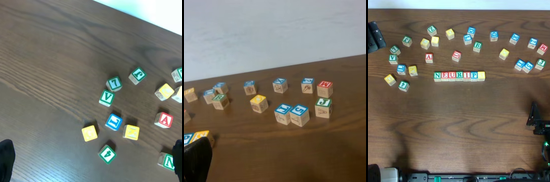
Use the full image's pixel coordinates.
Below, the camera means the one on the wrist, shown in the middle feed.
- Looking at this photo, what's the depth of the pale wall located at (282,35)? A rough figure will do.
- around 22 inches
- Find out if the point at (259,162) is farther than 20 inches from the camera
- no
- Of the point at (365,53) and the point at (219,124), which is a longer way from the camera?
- the point at (365,53)
